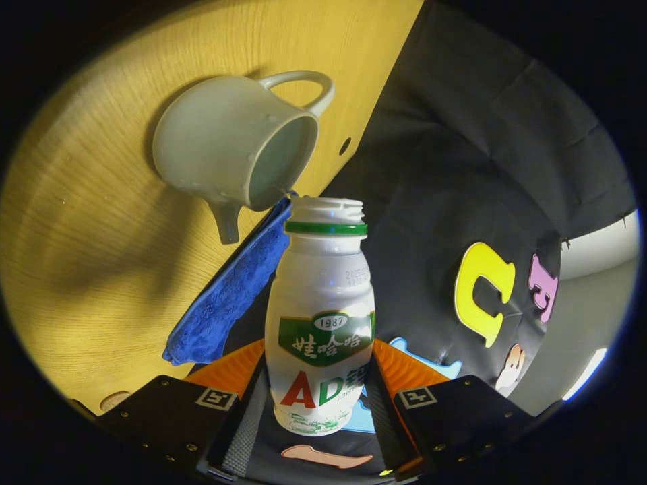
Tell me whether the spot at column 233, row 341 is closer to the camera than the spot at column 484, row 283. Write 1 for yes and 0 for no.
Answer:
1
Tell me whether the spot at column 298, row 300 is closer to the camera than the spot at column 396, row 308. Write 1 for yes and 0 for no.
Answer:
1
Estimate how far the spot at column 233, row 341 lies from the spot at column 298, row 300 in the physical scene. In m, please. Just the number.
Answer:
0.42
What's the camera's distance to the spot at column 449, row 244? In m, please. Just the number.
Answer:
0.51
